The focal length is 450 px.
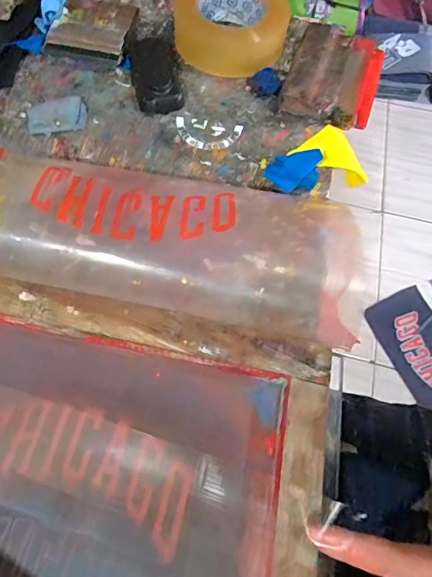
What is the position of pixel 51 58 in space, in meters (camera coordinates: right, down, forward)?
(-0.197, -0.275, 0.495)

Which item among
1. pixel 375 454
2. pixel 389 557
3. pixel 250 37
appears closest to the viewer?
pixel 389 557

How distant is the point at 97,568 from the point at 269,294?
0.23m

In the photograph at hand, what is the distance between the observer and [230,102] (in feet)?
1.62

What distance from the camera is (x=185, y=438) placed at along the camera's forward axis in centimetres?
36.8

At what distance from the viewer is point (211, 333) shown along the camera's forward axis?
1.173 ft

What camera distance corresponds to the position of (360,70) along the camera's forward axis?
0.50 m

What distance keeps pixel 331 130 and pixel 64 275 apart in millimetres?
320

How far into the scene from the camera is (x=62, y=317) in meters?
0.35

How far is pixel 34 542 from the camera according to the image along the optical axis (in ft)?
1.10

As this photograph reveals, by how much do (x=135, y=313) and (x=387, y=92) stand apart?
52.61 inches

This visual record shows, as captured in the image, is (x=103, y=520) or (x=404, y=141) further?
(x=404, y=141)

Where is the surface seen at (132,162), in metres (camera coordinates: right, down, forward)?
(-0.089, -0.133, 0.458)

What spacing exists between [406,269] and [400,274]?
2.5 cm

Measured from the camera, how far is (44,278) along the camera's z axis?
35.9cm

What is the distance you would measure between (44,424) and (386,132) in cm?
131.2

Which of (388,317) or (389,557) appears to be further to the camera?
(388,317)

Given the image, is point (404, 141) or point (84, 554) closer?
point (84, 554)

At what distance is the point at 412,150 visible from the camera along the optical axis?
1364 mm

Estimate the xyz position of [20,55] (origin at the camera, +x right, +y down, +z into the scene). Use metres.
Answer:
(-0.234, -0.277, 0.490)

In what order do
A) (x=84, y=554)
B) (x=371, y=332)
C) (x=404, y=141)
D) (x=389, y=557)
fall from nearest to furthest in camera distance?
1. (x=389, y=557)
2. (x=84, y=554)
3. (x=371, y=332)
4. (x=404, y=141)

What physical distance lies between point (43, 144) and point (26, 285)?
0.18 m

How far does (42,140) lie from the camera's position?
454 millimetres
